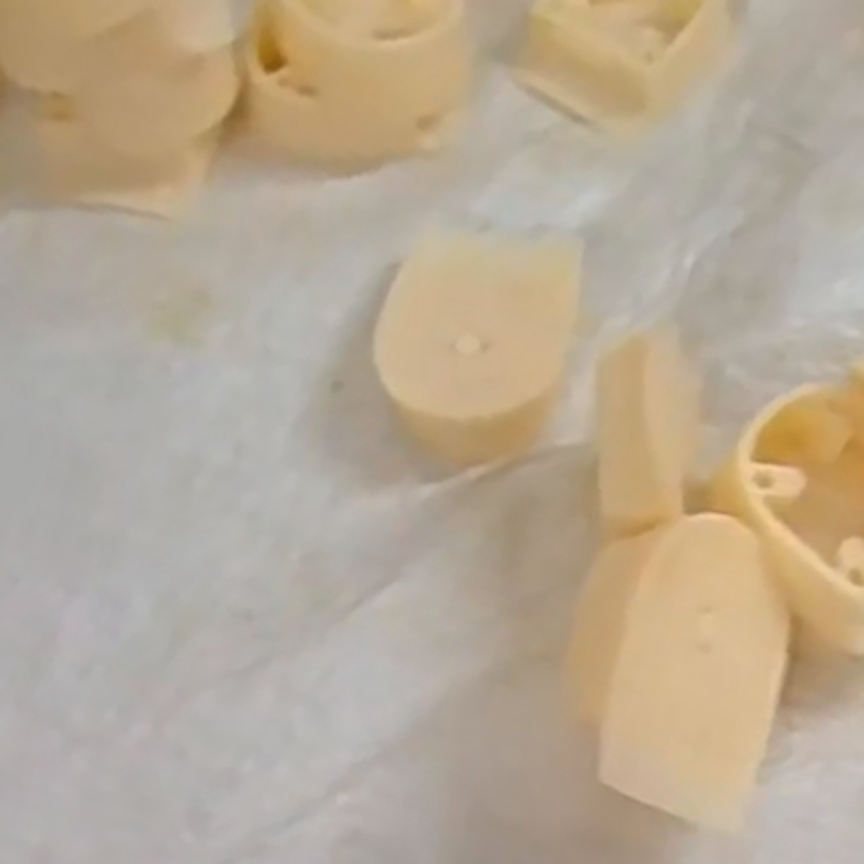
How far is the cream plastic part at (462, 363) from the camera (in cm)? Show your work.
Edges: (474, 234), (474, 464)
True size: about 5.9 cm
Apparent size = 464 - 234 = 230 px
Focal length: about 1560 px
Distance = focal length * true size / apparent size = 1560 * 5.9 / 230 = 40.0 cm
